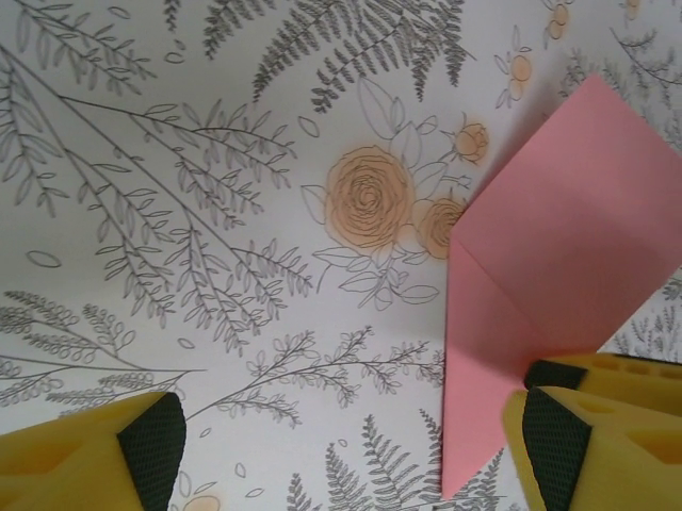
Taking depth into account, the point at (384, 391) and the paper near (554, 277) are 94 millimeters apart.
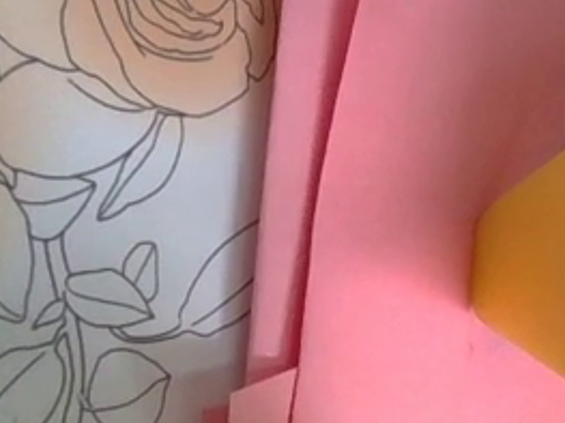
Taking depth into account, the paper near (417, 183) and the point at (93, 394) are 49 millimeters apart.
